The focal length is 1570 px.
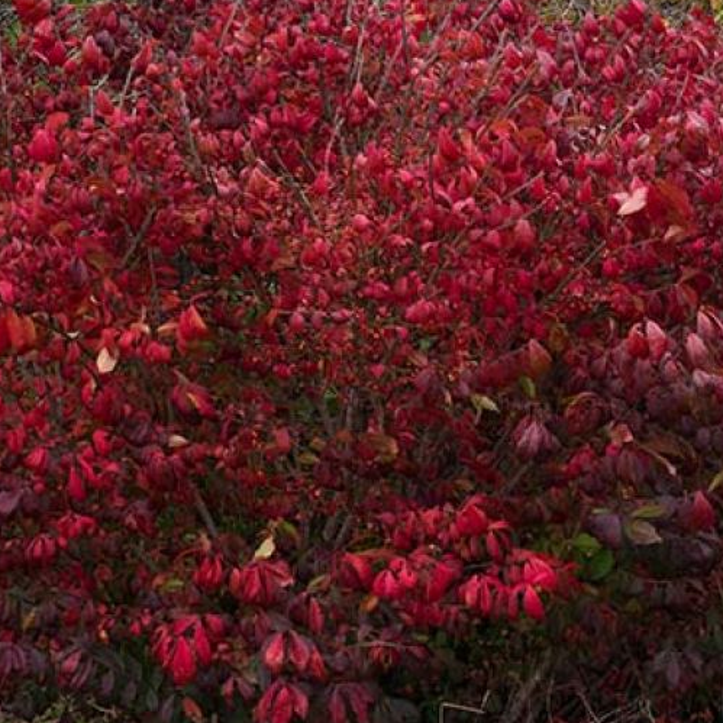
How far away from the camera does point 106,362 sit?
3252 millimetres

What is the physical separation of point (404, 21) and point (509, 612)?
4.65ft

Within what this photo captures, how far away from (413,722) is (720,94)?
169 cm

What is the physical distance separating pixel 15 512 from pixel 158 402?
0.43m

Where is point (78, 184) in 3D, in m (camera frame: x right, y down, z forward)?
(-0.61, -0.38, 3.38)

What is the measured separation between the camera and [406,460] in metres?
3.70

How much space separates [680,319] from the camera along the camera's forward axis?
340cm

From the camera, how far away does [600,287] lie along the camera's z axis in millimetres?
3394

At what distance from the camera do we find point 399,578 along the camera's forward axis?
130 inches

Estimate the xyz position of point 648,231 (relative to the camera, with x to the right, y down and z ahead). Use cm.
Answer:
(59, -27, 325)

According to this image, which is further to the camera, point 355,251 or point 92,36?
point 92,36

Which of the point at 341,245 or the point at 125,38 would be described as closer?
the point at 341,245

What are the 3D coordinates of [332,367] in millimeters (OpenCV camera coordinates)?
(-65, 13, 3534)

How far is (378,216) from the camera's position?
342 cm

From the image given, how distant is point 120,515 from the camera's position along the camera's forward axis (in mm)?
3697

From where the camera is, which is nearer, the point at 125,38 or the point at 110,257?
the point at 110,257

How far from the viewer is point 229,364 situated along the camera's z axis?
372cm

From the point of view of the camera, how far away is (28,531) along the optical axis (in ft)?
12.7

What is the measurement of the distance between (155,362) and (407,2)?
1206mm

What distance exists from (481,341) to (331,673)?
86 cm

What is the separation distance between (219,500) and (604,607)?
0.98 metres
